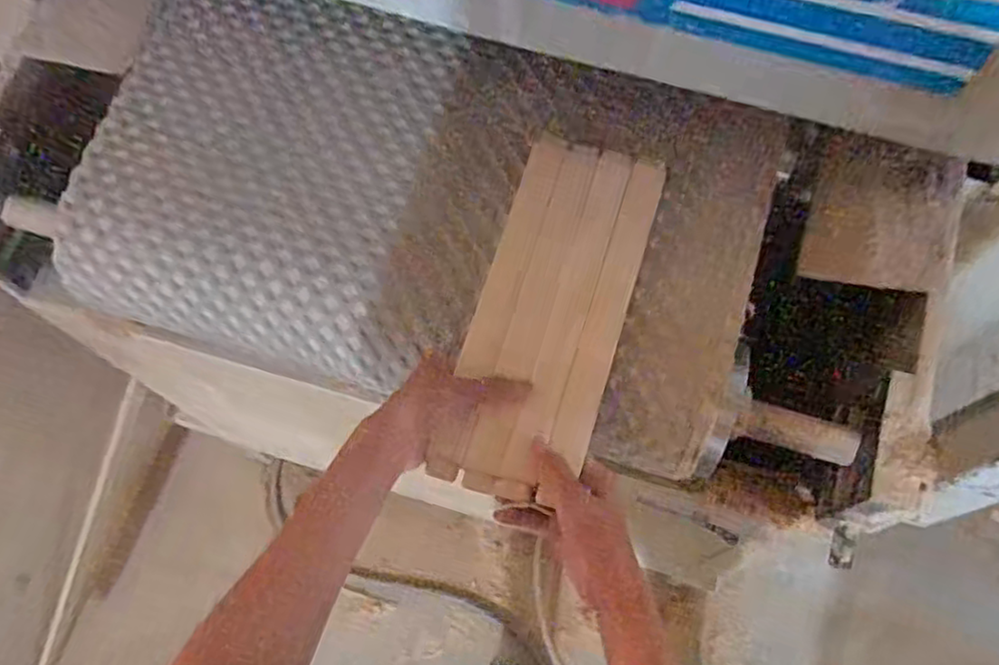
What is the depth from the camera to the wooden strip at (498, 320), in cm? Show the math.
Edge pixels: (586, 149), (469, 488)
Real size across the view ~ 30.2 cm
Size in pixels = sqrt((586 - 469)**2 + (488 - 149)**2) = 359 px
Focal length ~ 700 px
Depth = focal length * real size / size in pixels = 700 * 30.2 / 359 = 58.9 cm
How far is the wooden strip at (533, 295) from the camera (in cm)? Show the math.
Edge pixels: (555, 137), (478, 492)
Real size across the view ~ 30.4 cm
Size in pixels = sqrt((555 - 478)**2 + (492 - 137)**2) = 363 px
Depth = focal length * real size / size in pixels = 700 * 30.4 / 363 = 58.6 cm
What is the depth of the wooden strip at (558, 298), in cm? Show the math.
Edge pixels: (596, 149), (496, 497)
Real size across the view ~ 30.4 cm
Size in pixels = sqrt((596 - 496)**2 + (497 - 149)**2) = 362 px
Depth = focal length * real size / size in pixels = 700 * 30.4 / 362 = 58.8 cm
